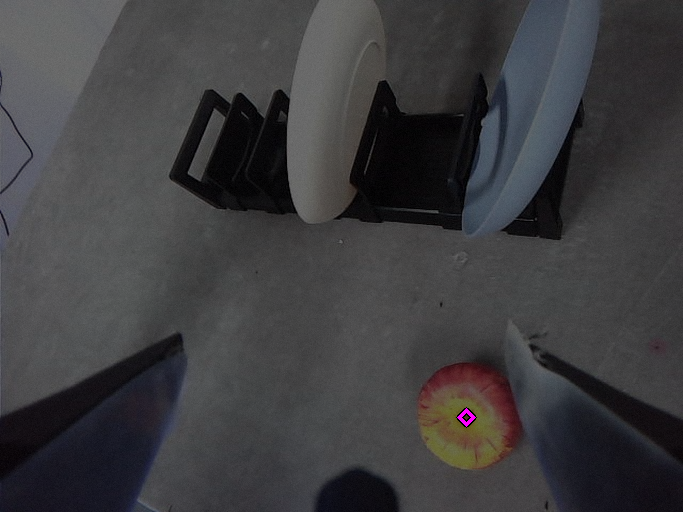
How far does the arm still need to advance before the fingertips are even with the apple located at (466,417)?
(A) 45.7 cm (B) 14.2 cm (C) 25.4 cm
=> B
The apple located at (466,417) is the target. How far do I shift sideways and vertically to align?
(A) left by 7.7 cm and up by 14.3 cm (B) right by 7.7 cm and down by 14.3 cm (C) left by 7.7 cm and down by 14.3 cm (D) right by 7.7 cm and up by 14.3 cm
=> B
